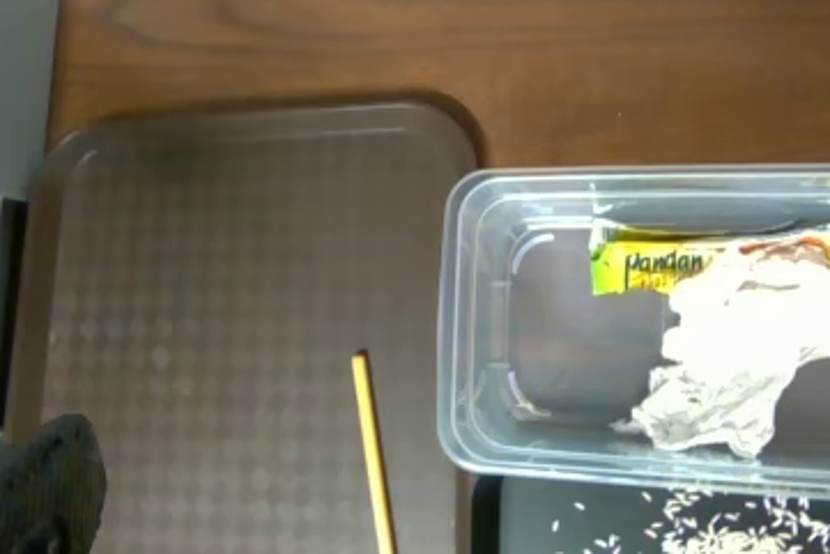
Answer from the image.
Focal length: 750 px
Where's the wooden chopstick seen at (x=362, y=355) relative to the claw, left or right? left
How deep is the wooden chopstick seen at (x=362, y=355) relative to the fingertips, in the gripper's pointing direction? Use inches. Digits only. 11.4
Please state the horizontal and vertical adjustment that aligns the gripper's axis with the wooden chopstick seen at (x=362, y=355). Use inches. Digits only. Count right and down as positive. (-2.3, 7.3)
